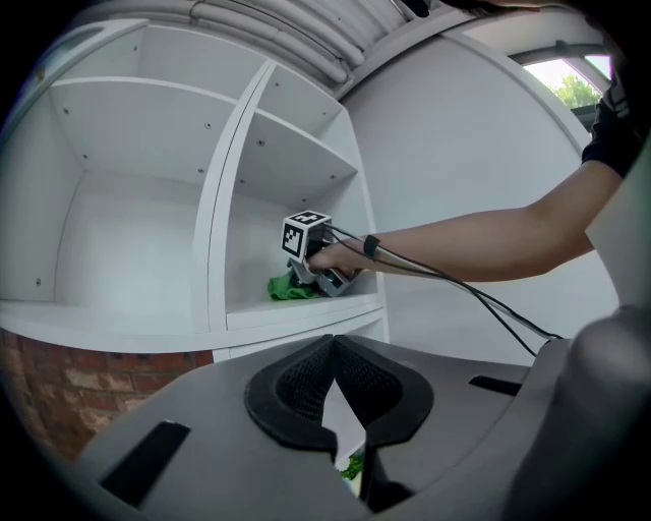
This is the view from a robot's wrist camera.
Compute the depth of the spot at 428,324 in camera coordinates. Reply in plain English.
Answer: Around 48.5 cm.
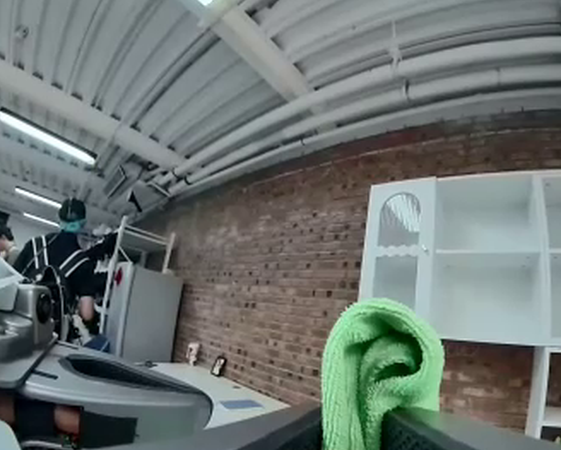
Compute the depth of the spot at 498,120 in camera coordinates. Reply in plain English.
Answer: Around 112.6 cm.
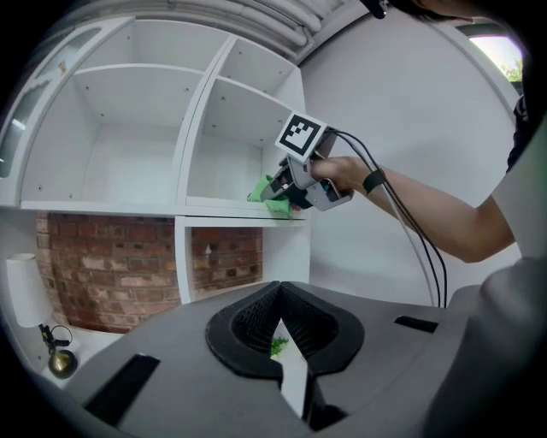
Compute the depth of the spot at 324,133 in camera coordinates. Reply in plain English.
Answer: Around 17.1 cm.
